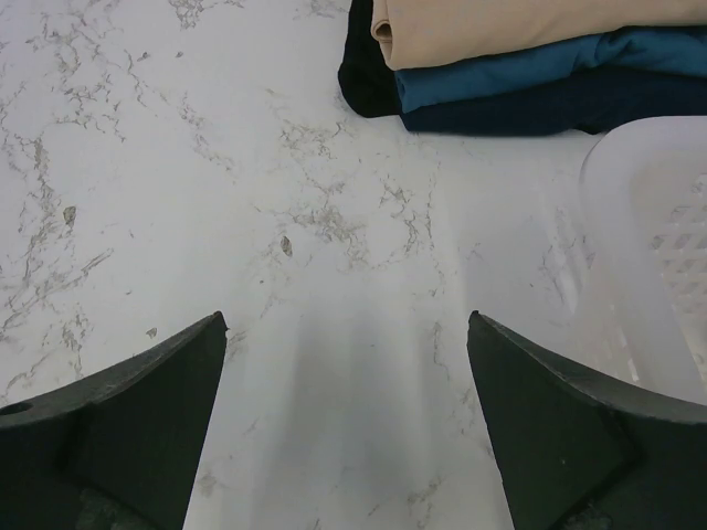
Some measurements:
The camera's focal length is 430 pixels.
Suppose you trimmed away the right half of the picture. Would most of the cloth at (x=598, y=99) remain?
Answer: no
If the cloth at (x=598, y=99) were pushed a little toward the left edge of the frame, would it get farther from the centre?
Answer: no
